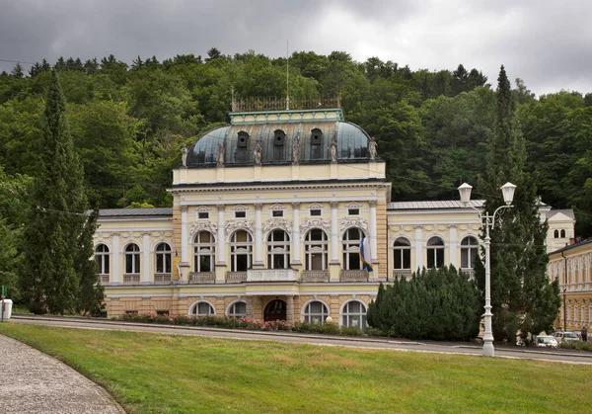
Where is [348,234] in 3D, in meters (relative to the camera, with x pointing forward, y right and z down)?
(63.44, 3.81, 1.99)

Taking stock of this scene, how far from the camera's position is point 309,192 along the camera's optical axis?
63.5 m

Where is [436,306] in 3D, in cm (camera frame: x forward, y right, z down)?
(4409, 705, 499)

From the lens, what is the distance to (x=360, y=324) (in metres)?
61.8

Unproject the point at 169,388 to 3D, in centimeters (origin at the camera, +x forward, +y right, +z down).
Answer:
(2281, -329, 471)

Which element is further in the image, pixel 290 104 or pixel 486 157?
pixel 290 104

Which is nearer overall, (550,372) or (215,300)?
(550,372)

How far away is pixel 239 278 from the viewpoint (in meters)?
63.3

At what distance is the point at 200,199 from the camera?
212ft

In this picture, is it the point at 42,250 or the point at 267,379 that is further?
the point at 42,250

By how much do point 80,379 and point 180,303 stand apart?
39.9 meters

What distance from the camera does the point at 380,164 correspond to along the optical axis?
63062mm

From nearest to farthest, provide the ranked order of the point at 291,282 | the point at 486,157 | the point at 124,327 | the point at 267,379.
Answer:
the point at 267,379 < the point at 124,327 < the point at 486,157 < the point at 291,282

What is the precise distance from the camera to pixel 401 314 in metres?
44.1

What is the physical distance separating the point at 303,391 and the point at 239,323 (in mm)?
20626

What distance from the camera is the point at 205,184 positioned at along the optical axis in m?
64.4

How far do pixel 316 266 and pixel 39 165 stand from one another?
69.4ft

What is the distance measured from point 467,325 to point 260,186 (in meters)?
23.3

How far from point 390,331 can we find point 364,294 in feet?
57.8

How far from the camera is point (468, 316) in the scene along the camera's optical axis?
44.6m

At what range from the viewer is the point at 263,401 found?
2239cm

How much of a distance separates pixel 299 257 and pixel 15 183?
26.0 meters

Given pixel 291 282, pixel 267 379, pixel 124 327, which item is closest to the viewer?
pixel 267 379
